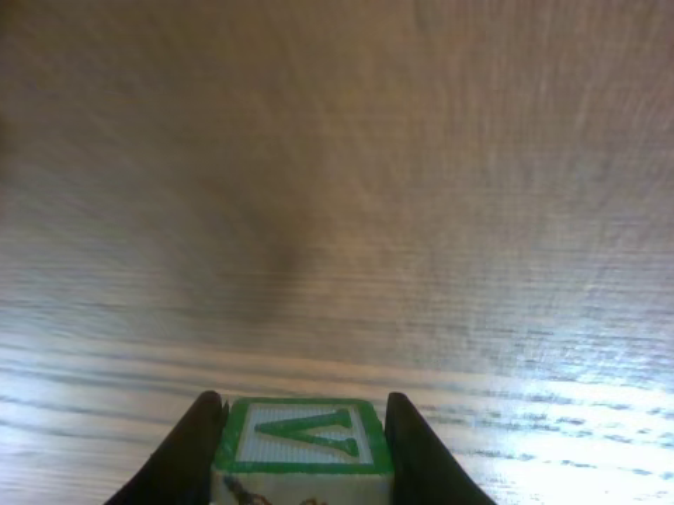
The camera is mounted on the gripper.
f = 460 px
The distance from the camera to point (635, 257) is 0.122 metres.
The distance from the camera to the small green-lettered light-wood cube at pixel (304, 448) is 0.072 metres.
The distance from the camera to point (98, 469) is 0.151 metres.
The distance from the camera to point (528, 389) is 0.133 metres.
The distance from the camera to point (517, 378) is 0.133 metres.
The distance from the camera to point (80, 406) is 0.145 metres.
